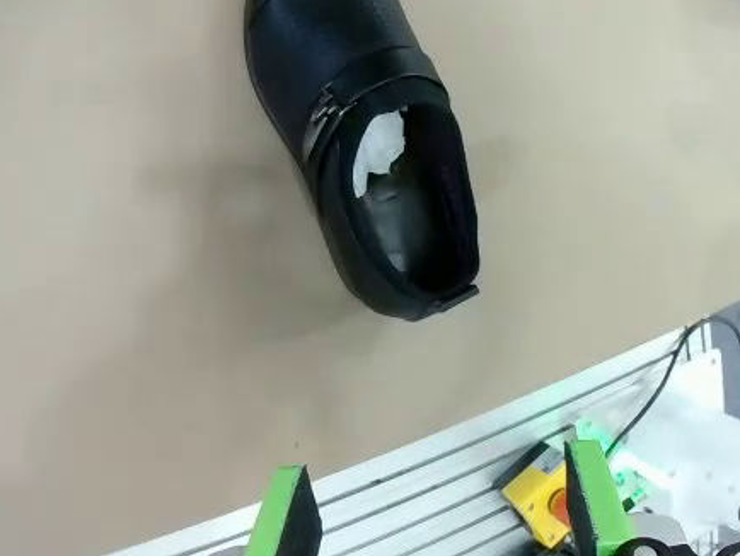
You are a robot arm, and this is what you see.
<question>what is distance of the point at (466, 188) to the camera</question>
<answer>12.9 inches</answer>
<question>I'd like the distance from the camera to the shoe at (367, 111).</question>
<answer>11.7 inches</answer>
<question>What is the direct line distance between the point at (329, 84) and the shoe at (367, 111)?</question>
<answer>1.1 inches</answer>
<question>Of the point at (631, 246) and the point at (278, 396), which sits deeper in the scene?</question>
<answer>The point at (631, 246)</answer>
